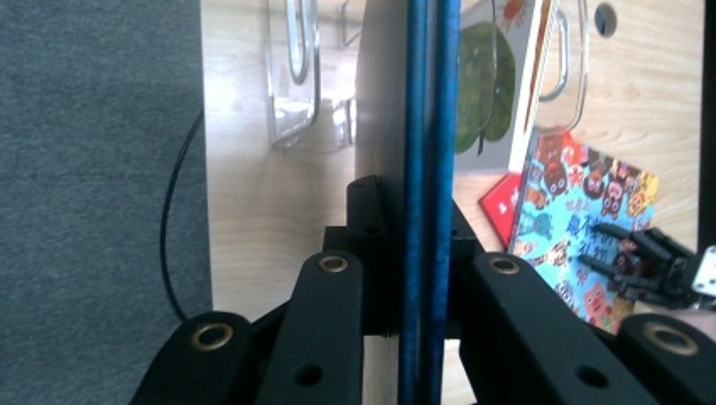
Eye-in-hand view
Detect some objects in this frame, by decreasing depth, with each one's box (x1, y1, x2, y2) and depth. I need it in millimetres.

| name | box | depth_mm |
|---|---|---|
| colorful cartoon book | [508, 132, 659, 332] | 488 |
| red card | [480, 174, 522, 248] | 454 |
| metal wire bookend | [267, 0, 321, 147] | 358 |
| colorful cartoon book | [456, 0, 557, 174] | 322 |

